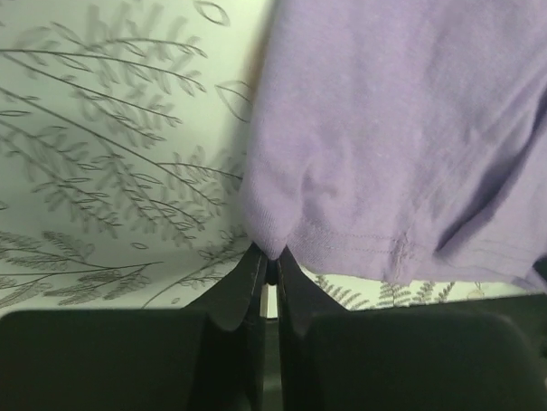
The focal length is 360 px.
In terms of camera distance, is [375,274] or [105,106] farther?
[375,274]

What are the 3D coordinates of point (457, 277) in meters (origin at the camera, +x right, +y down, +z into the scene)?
(0.107, 0.042, 0.205)

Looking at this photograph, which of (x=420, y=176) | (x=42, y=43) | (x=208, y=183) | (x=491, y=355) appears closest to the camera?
(x=491, y=355)

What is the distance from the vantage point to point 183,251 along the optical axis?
0.14 metres

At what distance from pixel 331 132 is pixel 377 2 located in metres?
0.04

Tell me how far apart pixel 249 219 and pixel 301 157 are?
1.20 inches

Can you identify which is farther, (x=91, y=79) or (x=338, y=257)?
(x=338, y=257)

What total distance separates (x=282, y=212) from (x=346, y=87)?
0.05m

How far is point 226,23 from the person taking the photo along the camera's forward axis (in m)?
0.10

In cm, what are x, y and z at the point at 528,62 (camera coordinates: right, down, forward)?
(10.0, -5.6, 13.8)

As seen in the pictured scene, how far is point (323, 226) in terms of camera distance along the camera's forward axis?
15.1 cm

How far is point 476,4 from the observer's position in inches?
4.68

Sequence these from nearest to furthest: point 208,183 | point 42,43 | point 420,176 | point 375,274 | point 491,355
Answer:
point 491,355, point 42,43, point 208,183, point 420,176, point 375,274

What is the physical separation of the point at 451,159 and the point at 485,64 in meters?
0.04

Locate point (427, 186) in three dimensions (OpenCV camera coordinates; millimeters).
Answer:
(69, -8, 158)

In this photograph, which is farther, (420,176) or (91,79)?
(420,176)

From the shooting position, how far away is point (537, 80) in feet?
0.47

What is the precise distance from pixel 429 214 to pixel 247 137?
9.8 centimetres

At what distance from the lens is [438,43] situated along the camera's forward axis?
0.12 metres

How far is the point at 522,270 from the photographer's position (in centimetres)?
21.8

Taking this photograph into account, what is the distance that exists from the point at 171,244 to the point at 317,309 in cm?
7.6

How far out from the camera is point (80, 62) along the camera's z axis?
96mm

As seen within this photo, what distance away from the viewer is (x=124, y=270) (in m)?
0.14
